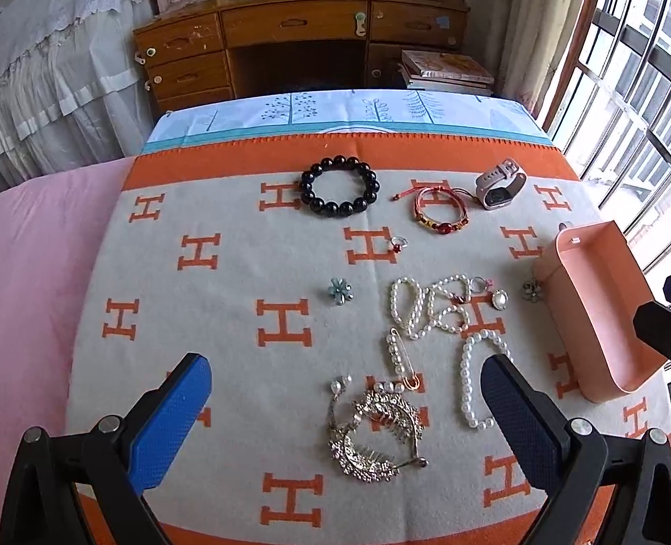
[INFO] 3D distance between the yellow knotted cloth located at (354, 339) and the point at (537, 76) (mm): Not in view.
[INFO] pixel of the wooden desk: (303, 43)
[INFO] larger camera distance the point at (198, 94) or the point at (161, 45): point at (198, 94)
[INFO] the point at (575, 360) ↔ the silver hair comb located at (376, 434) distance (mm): 198
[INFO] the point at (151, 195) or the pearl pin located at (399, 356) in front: pearl pin located at (399, 356)
